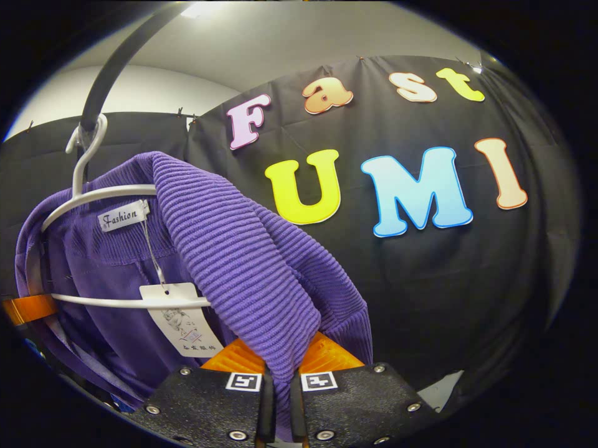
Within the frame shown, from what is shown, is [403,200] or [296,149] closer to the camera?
[403,200]

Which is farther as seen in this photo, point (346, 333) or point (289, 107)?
point (289, 107)

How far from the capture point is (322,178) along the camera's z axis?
76.9 centimetres

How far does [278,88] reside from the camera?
83.6cm

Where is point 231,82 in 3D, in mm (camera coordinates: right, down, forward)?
(-865, -2250, 1984)

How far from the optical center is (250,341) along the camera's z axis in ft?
0.220

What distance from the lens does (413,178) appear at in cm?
60.0

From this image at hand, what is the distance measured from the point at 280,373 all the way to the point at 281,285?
4.8 centimetres

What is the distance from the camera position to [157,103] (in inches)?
43.69

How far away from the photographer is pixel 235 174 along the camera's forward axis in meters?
0.940

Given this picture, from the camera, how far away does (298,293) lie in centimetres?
9.3

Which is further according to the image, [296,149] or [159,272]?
[296,149]

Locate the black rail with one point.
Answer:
(115, 68)

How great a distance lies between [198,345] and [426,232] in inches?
26.98

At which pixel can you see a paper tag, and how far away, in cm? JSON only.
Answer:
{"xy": [184, 323], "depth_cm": 10.5}

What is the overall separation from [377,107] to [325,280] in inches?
33.62

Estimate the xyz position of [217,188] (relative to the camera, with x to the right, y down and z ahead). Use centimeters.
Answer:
(-3.9, -2.0, 8.8)

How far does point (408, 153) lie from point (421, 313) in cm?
64.4

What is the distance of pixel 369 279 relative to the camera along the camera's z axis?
64.5 centimetres
